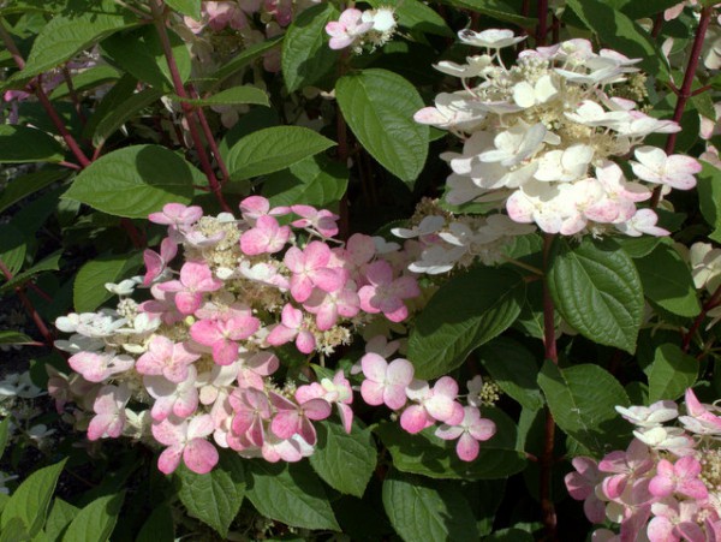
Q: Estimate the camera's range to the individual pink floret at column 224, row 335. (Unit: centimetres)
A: 68.2
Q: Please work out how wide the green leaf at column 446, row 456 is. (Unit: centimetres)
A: 4.6
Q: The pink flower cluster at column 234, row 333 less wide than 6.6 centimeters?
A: No.
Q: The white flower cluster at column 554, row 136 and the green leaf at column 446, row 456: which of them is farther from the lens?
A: green leaf
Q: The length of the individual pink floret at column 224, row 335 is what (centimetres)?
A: 3.5
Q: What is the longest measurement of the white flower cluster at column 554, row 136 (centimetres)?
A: 13.7
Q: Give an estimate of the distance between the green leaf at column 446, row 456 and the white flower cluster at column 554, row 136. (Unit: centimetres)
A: 24.9
